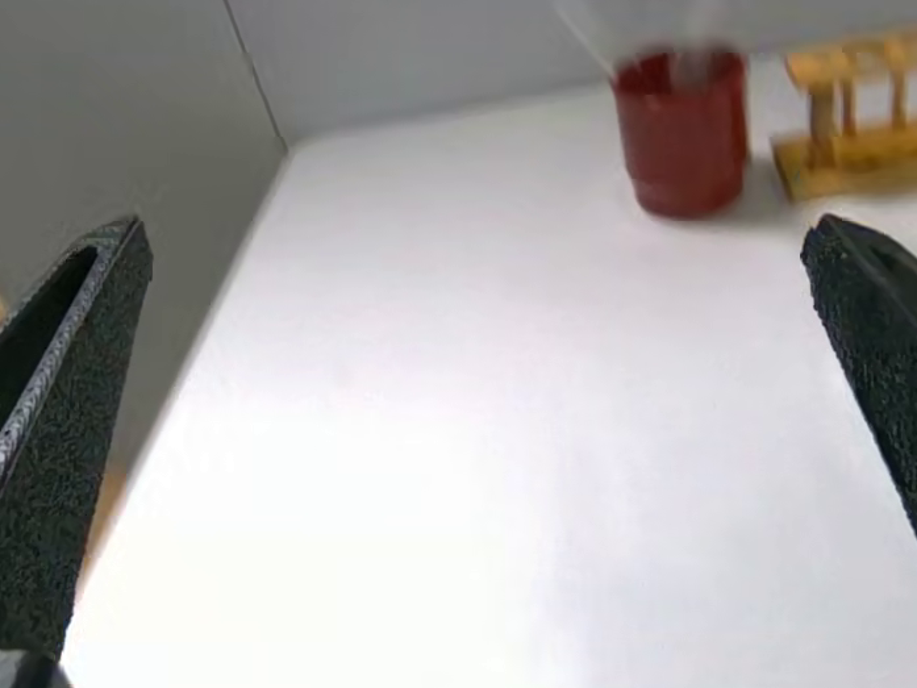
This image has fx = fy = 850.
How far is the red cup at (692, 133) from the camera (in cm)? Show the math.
True span ≈ 7.2 cm
Endpoints: (621, 135), (744, 132)
Span in the image = sqrt((744 - 621)^2 + (135 - 132)^2) = 123 px
Distance = focal length * true span / span in the image = 850 * 7.2 / 123 = 49.8 cm
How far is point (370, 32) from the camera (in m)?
0.735
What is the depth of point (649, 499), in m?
0.382
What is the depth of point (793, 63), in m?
0.480
